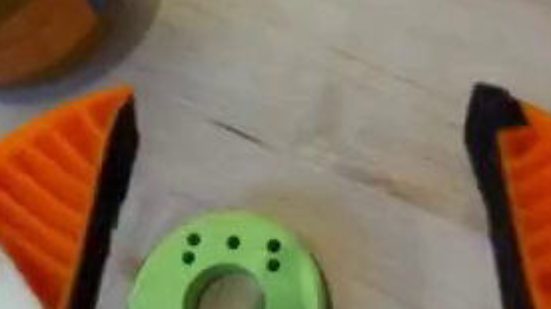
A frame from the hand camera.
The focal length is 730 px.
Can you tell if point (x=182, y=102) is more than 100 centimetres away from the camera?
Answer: nope
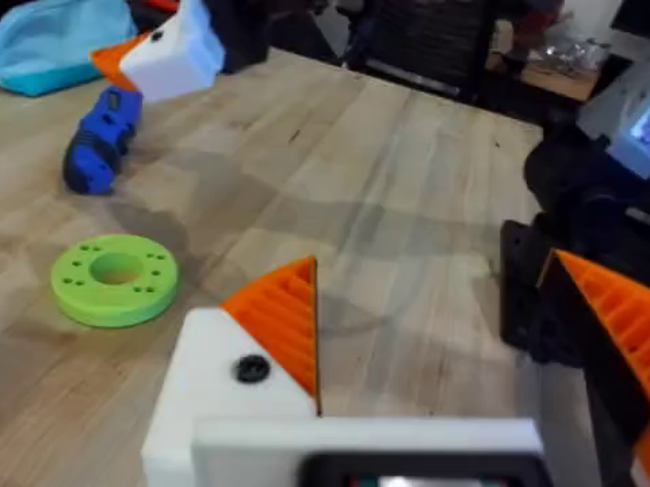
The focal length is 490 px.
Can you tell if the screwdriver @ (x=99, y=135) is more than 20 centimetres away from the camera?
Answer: yep
